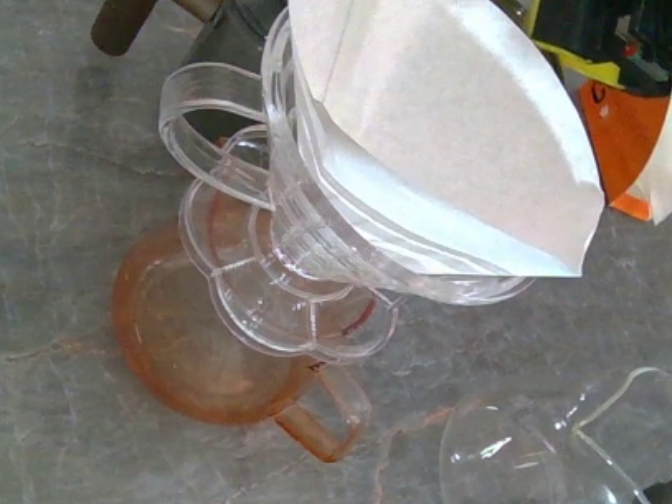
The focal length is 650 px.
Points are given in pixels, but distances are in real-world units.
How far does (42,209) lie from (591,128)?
47.7 centimetres

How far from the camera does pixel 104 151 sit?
1.069 ft

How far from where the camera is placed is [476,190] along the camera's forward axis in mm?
168

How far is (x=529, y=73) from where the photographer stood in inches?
8.11

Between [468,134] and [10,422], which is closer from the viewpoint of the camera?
[468,134]

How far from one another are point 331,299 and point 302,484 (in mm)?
112

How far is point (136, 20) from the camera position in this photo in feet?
1.03

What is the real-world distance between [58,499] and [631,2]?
358 millimetres

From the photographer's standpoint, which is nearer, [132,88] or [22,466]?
[22,466]

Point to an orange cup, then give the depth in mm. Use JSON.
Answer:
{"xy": [200, 337], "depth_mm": 304}

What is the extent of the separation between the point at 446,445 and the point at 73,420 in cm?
19.8

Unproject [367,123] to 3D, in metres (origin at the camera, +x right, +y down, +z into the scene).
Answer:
(0.008, -0.031, 0.159)

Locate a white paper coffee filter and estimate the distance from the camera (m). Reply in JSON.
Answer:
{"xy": [448, 123], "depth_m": 0.179}

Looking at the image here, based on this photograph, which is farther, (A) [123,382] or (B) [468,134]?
(A) [123,382]

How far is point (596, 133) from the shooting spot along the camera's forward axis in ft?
1.91

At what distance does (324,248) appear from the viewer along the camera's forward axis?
0.18m

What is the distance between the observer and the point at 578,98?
609mm

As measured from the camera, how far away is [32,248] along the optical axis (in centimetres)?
28.5

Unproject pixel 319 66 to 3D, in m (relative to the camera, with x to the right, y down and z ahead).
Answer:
(-0.004, -0.043, 0.156)

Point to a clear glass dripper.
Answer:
[563, 461]
